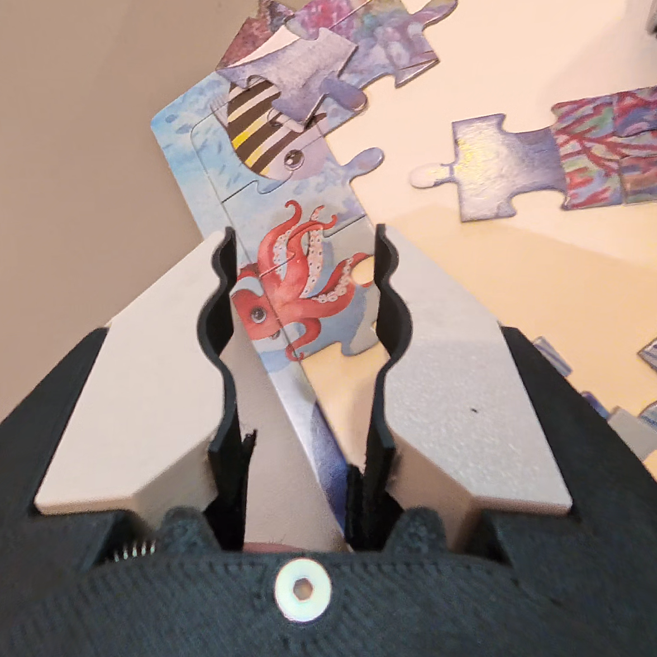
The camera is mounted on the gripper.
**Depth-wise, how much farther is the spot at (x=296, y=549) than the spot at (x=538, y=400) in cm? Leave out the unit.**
9.2

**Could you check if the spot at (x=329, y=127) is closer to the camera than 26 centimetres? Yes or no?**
Yes.

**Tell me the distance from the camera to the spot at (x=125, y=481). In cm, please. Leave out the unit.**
6.6

